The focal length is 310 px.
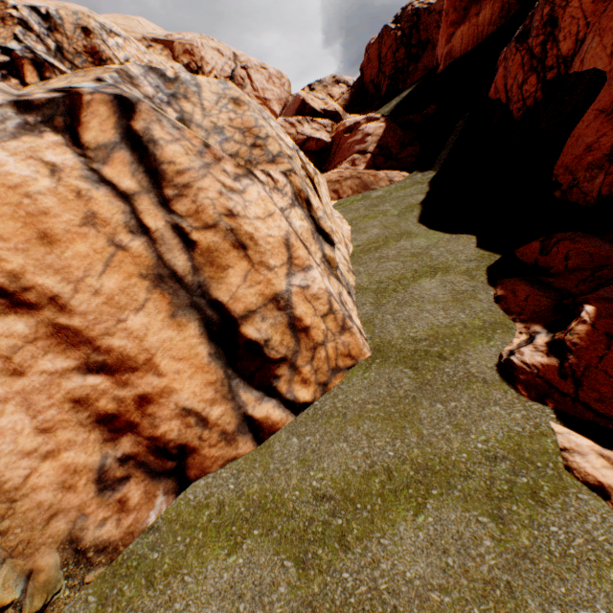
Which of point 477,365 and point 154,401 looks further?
point 477,365

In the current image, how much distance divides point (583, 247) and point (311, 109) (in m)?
27.6

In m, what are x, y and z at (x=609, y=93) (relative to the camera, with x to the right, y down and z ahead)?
(9.98, -7.01, 10.09)

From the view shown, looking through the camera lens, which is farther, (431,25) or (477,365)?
(431,25)

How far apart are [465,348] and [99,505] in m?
7.76

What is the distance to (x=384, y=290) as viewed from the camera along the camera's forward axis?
9.80 m

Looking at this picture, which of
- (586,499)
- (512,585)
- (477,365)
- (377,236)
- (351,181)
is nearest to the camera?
(512,585)

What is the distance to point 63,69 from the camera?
35.2 m

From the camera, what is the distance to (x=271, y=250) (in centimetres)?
706

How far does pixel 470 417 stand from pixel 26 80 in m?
51.1

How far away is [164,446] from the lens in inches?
217

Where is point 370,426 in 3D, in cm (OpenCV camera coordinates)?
(128, 241, 616)

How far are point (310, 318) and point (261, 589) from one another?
4.79 m

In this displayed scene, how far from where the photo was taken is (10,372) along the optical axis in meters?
4.59

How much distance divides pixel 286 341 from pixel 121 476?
3776 mm

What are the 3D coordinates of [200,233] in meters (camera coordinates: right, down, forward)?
(-2.16, -1.50, 6.25)

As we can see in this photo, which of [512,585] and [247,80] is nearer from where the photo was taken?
[512,585]

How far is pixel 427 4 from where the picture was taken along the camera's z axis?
39.4 metres

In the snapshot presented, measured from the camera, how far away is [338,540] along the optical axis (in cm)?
473

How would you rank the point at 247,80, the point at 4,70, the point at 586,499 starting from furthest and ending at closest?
the point at 247,80 → the point at 4,70 → the point at 586,499

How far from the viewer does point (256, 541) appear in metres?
4.96

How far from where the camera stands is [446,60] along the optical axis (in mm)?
26391

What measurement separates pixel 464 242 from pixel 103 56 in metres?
50.9
